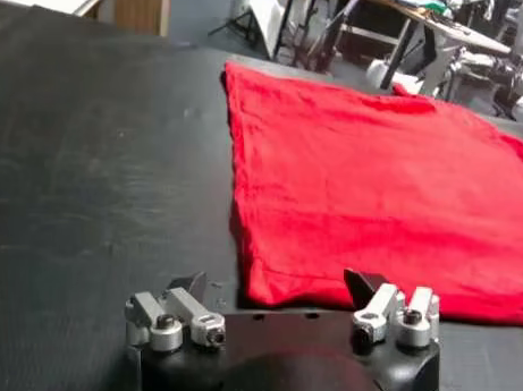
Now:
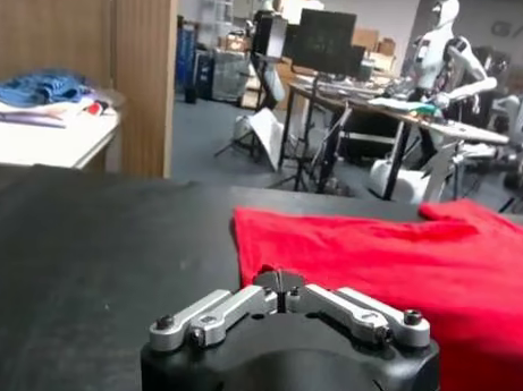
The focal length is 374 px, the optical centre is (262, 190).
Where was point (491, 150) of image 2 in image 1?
[491, 60]
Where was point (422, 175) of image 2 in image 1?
[417, 79]
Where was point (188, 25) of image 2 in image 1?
out of view
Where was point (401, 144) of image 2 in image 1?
[402, 45]
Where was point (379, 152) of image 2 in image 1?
[379, 52]
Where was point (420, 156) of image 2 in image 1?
[418, 60]
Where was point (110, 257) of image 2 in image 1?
[119, 98]
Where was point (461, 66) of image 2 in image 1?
out of view
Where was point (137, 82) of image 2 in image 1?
out of view
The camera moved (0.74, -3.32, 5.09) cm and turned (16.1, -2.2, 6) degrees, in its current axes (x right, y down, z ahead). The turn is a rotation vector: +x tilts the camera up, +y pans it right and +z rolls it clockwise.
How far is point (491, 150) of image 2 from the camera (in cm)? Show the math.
In image 1: (491, 60)
Lens distortion: small
With the camera's turn undone = (491, 60) rotated by (-16.1, 2.2, -6) degrees = (487, 146)
Parallax in x = 487 - 491 = -4 px, too small to triangulate
Depth by eye ≈ 183.7 cm
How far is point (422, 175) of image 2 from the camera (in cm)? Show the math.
In image 1: (417, 79)
Lens distortion: small
With the camera's turn undone = (417, 79) rotated by (-16.1, 2.2, -6) degrees = (420, 171)
Parallax in y = 171 - 175 = -4 px, too small to triangulate
Depth by eye ≈ 280.9 cm
